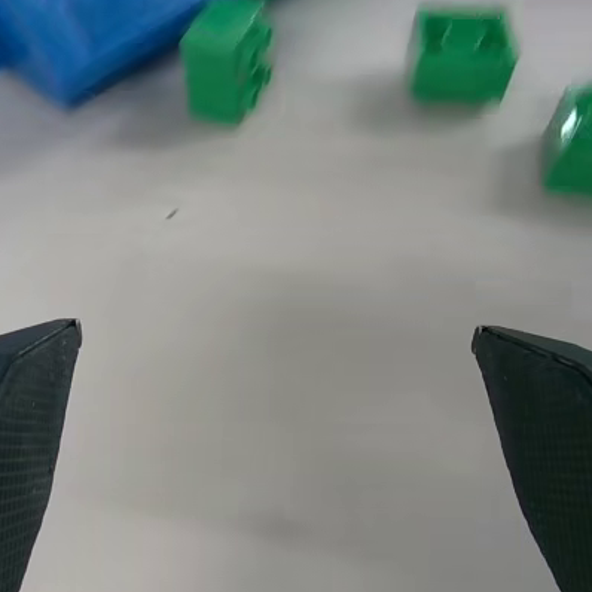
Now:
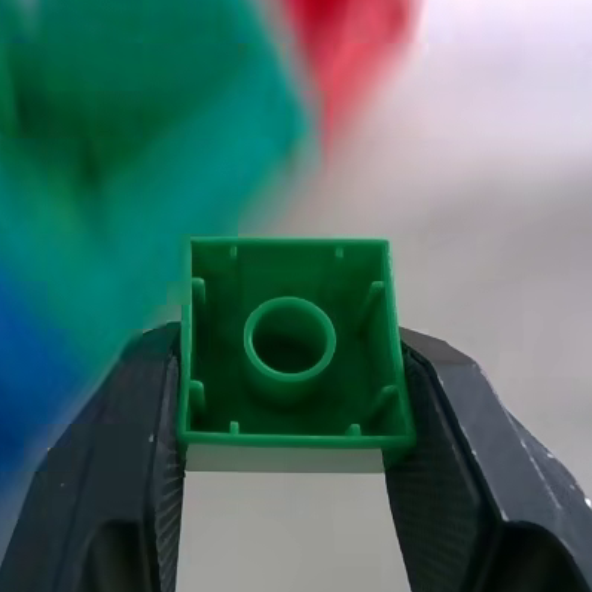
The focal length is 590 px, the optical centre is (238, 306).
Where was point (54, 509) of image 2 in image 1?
on the gripper
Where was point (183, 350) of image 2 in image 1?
on the gripper
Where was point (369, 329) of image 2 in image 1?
on the gripper
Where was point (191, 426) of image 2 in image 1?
on the gripper
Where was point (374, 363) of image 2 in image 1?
on the gripper
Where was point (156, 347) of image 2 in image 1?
on the gripper
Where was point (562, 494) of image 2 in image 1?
on the gripper
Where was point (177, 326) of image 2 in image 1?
on the gripper
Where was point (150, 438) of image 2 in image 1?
on the gripper
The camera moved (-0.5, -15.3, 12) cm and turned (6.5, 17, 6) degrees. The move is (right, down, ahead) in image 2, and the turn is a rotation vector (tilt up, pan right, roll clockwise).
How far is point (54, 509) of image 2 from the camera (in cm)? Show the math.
Same point in image 1: it moves with the camera, so can't triangulate
Depth ≈ 6.1 cm
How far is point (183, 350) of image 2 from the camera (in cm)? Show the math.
Same point in image 1: it moves with the camera, so can't triangulate
Depth ≈ 8.3 cm
